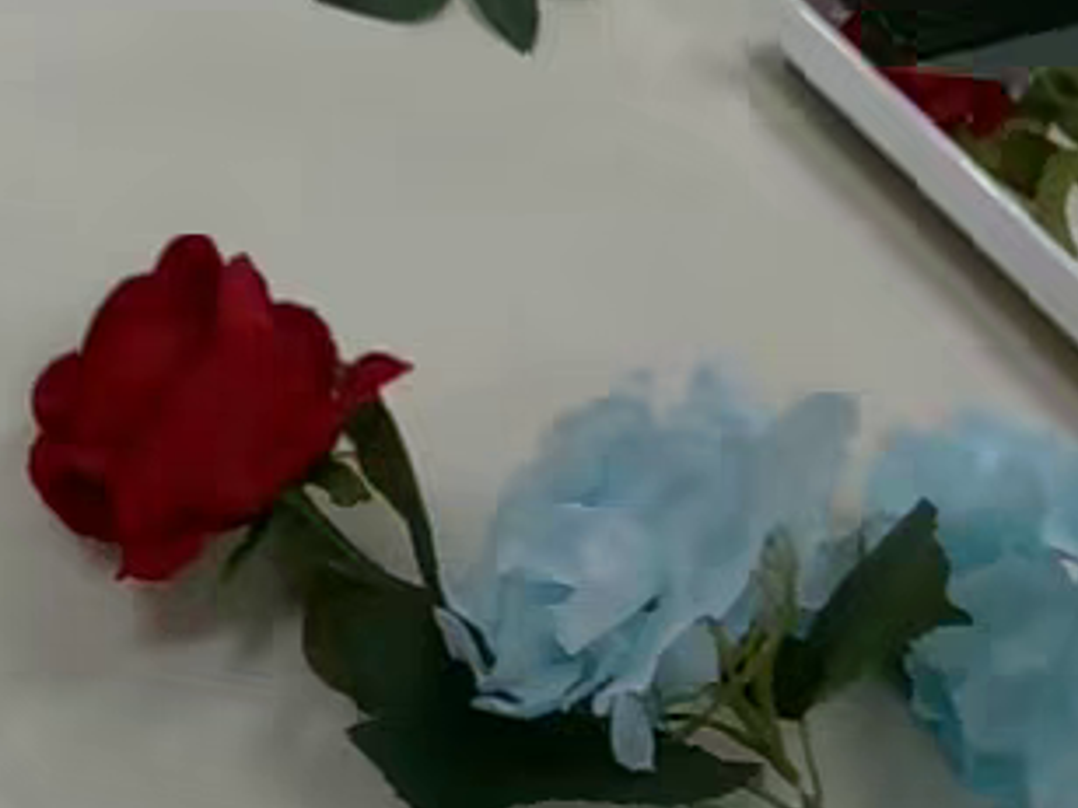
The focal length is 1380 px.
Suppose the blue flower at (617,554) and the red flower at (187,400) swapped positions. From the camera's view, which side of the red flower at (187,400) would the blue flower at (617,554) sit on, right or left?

left

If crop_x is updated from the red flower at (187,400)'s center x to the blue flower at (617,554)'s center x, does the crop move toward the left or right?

right

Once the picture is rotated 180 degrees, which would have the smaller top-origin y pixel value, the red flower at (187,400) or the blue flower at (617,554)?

the blue flower

